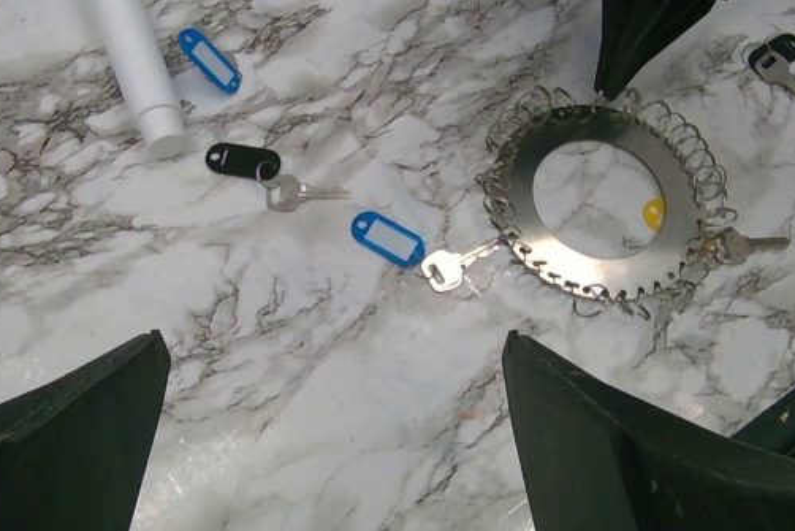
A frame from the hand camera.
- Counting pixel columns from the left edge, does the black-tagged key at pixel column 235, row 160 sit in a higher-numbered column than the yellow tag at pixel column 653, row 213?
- No
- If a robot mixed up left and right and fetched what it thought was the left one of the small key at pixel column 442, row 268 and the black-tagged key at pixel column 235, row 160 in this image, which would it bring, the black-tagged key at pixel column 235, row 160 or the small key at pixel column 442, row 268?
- The small key
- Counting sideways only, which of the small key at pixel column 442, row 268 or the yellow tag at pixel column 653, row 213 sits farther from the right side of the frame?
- The small key
